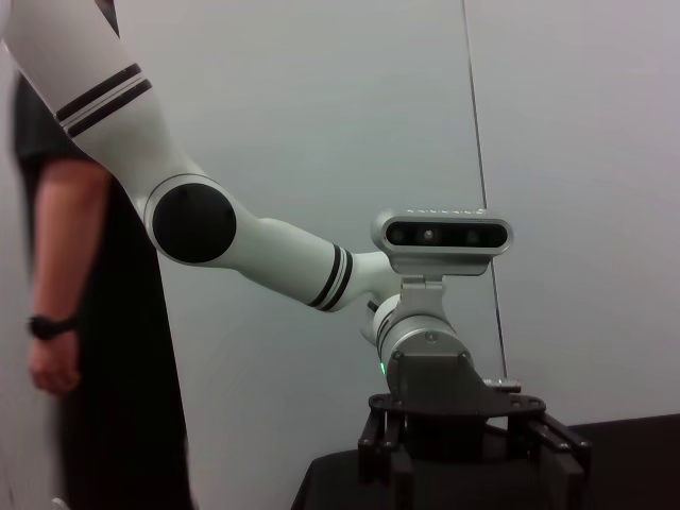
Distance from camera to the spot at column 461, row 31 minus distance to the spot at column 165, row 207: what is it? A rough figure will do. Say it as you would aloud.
three hundred thirty-eight millimetres

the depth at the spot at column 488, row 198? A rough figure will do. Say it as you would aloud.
seven hundred ninety-three millimetres

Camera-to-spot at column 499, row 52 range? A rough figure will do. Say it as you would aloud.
seven hundred seventy-eight millimetres

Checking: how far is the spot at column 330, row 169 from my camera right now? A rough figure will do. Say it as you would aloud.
eight hundred eight millimetres

